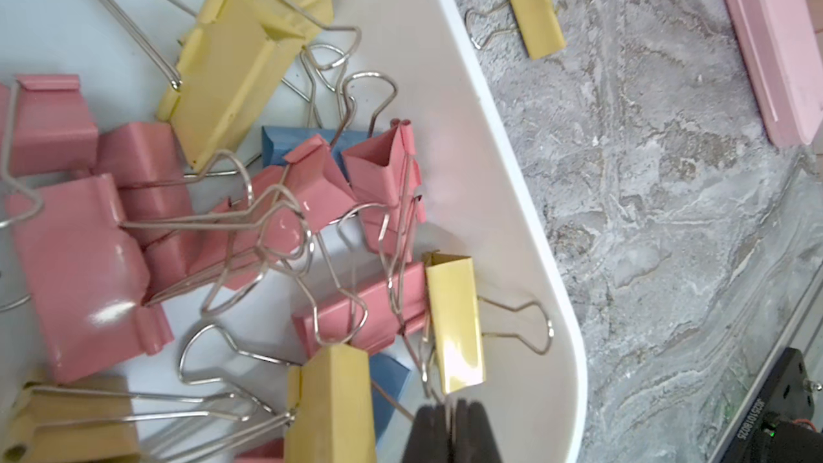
Is the list [the pink clip near (87, 275), the small yellow clip near (329, 440)] already sorted by image x from smallest to largest, with x growing rightward?
Answer: yes
Pushing the small yellow clip near (329, 440) over toward the pink clip near (87, 275): right or left, camera view?
Answer: left
